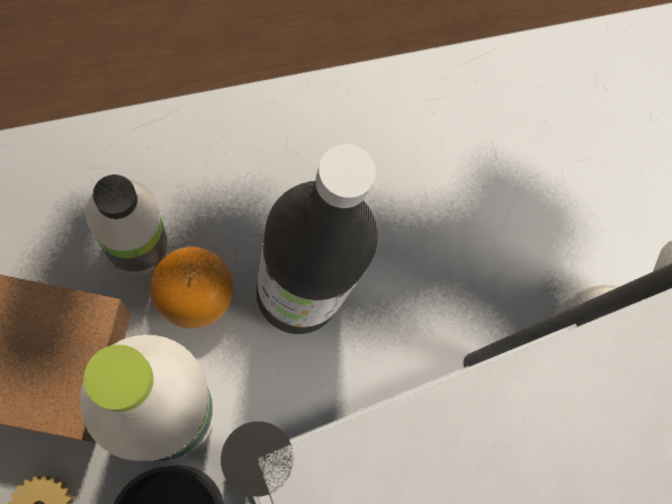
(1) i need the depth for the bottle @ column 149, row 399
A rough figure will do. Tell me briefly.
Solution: Depth: 38 cm.
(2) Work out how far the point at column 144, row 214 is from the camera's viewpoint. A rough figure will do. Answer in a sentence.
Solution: The camera is 57 cm from the point at column 144, row 214.
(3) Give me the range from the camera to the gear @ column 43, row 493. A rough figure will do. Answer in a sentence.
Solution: It's about 59 cm away.
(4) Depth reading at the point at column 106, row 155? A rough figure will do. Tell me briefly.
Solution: Approximately 69 cm.
